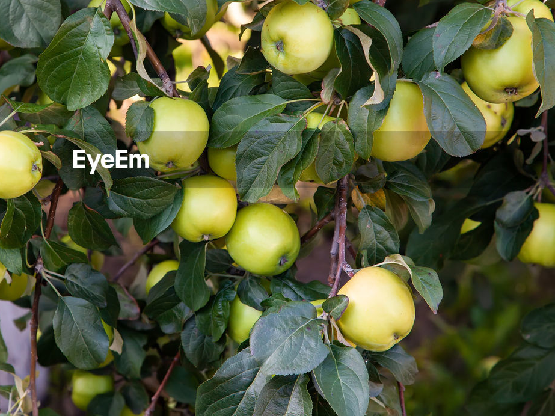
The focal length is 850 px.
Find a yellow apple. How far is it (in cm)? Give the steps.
Position in the image: (502, 67)
Endpoints: (477, 95), (531, 37)
Size in the image = √((531 - 477)² + (95 - 37)²) = 79 px
Actual size ≈ 6.2 cm
Depth = focal length · actual size / size in the image = 850 · 6.2 / 79 = 66.7 cm
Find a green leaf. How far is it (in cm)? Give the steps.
Position in the image: (77, 61)
Endpoints: (62, 103), (95, 8)
Size in the image = √((95 - 62)² + (103 - 8)²) = 101 px
Actual size ≈ 8.0 cm
Depth = focal length · actual size / size in the image = 850 · 8.0 / 101 = 67.3 cm
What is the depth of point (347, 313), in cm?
64.6
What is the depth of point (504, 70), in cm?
66.0
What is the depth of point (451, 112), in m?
0.643
